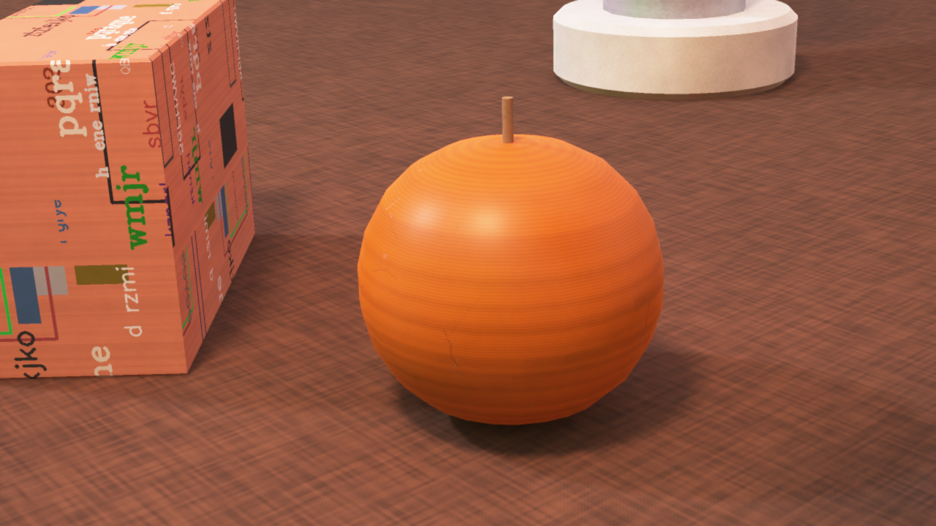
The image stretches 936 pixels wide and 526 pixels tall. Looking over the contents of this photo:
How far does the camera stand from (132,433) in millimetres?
294

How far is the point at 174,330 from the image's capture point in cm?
31.9

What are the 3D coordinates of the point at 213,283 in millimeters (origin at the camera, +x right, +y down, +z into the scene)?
(-73, 6, 357)

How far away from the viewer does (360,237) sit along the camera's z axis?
1.387ft

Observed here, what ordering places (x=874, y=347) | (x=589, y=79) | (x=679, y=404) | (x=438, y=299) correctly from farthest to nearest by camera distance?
(x=589, y=79) → (x=874, y=347) → (x=679, y=404) → (x=438, y=299)

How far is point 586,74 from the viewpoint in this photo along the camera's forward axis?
616mm

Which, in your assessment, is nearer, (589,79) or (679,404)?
(679,404)

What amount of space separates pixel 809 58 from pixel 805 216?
0.28 metres

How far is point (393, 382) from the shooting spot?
31.6 cm

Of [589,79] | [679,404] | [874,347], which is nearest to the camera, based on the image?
[679,404]

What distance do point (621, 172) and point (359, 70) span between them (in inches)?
9.60

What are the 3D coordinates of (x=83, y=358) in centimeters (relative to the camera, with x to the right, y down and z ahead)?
(-9.9, 2.4, 32.1)

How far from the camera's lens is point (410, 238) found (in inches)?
10.48

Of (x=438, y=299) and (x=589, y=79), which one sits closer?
(x=438, y=299)

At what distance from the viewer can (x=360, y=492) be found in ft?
0.87

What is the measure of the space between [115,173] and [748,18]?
0.39 meters

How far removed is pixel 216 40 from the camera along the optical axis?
370 millimetres

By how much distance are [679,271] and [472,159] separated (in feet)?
0.43

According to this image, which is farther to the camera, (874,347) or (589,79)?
(589,79)

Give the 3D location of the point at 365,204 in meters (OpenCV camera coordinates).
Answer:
(-0.038, -0.021, 0.457)

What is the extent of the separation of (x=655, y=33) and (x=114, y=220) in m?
0.34

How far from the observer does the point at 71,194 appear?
306 mm

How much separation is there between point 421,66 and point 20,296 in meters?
0.41
